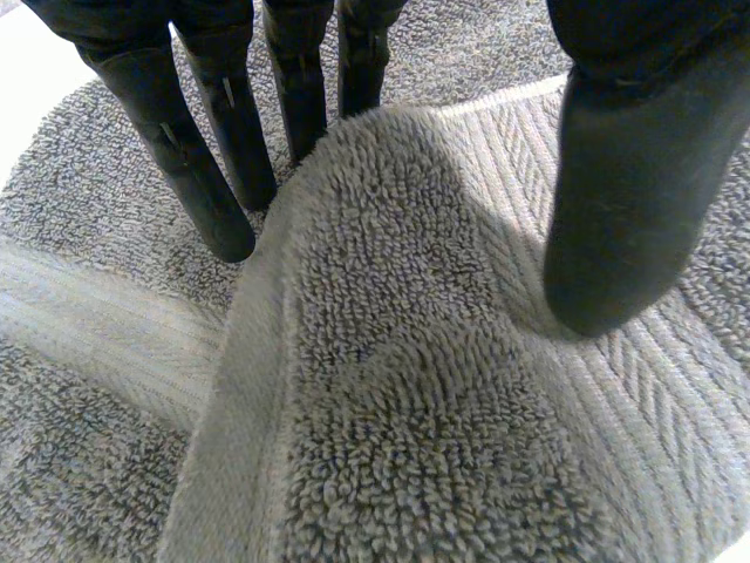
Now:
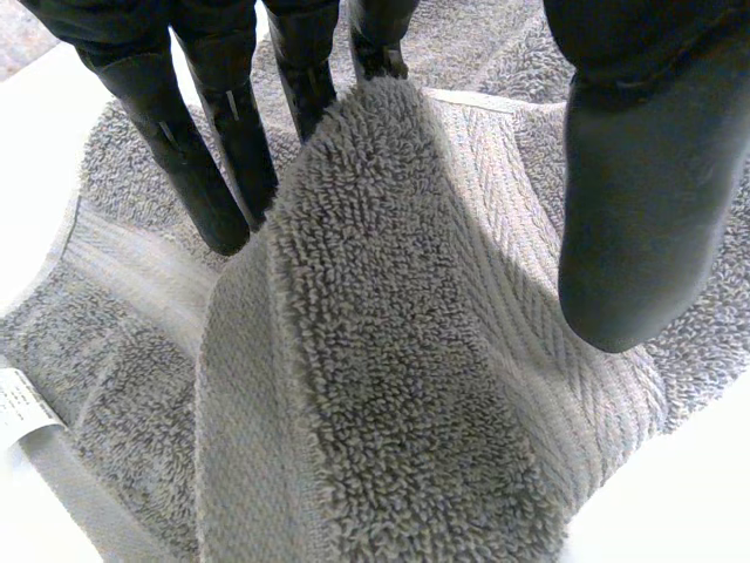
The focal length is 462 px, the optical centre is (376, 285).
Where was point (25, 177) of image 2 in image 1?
out of view
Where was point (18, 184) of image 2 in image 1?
out of view
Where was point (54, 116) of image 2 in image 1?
out of view
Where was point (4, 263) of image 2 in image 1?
out of view
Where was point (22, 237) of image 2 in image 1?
out of view
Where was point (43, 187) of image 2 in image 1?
out of view
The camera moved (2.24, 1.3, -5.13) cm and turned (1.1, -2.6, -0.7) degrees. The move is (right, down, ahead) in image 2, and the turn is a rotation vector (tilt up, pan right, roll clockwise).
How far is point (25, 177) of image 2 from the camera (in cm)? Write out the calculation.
Match in image 1: out of view, so can't triangulate
Depth ≈ 38.1 cm
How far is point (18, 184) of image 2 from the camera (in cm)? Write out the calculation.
Match in image 1: out of view, so can't triangulate
Depth ≈ 37.8 cm
